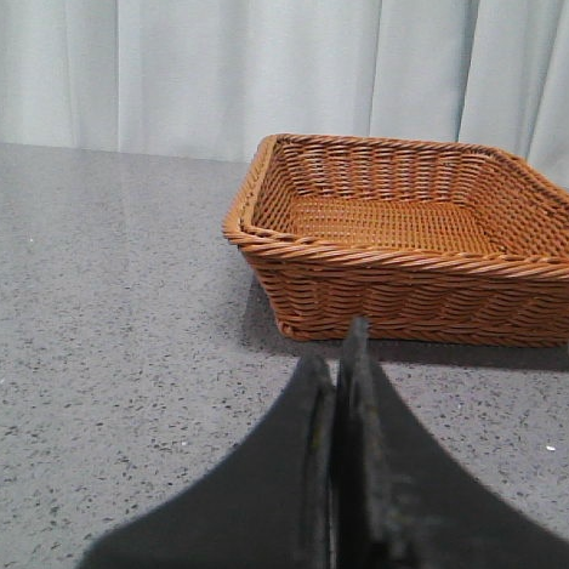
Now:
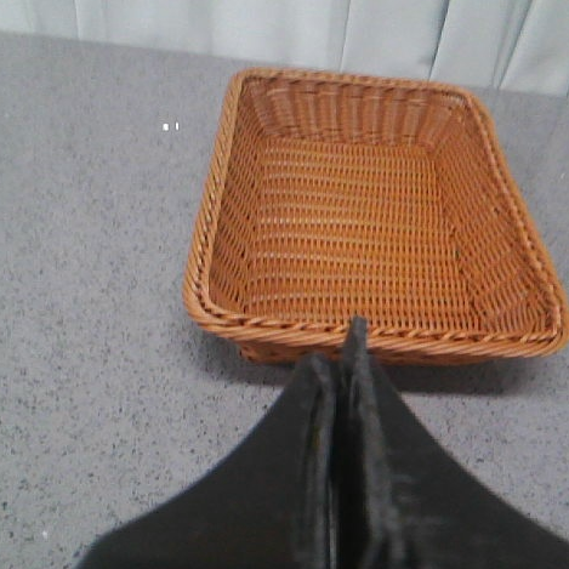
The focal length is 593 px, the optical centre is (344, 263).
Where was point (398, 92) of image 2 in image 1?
[427, 152]
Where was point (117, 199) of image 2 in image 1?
[147, 233]
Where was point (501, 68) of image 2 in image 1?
hidden
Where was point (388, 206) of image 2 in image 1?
[431, 236]
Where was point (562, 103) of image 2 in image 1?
out of view
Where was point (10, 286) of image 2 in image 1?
[25, 283]
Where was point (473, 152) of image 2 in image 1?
[512, 184]
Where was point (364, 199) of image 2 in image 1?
[404, 232]
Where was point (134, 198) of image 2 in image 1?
[164, 233]
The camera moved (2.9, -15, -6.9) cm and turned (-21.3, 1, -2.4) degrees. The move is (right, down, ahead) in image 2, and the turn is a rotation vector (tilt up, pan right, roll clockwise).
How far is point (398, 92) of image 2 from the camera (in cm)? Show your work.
In image 1: (427, 152)
Lens distortion: small
Corrected for the turn = (427, 152) rotated by (21.3, -1, 2.4) degrees = (439, -101)
Disparity in y = -101 − 92 = -193 px
Pixels from centre = -101 − 263 = -364 px
Depth = (focal length × move down − pixels from centre × move ahead) / disparity = (593 × (-15) − (-364) × (-6.9)) / (-193) = (-8895 − 2511.6) / (-193) = -11406.6 / (-193) = 59.1 cm
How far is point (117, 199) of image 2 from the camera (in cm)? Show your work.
In image 1: (147, 233)
Lens distortion: small
Corrected for the turn = (147, 233) rotated by (21.3, -1, 2.4) degrees = (122, -14)
Disparity in y = -14 − 199 = -213 px
Pixels from centre = -14 − 263 = -277 px
Depth = (focal length × move down − pixels from centre × move ahead) / disparity = (593 × (-15) − (-277) × (-6.9)) / (-213) = (-8895 − 1911.3) / (-213) = -10806.3 / (-213) = 50.7 cm
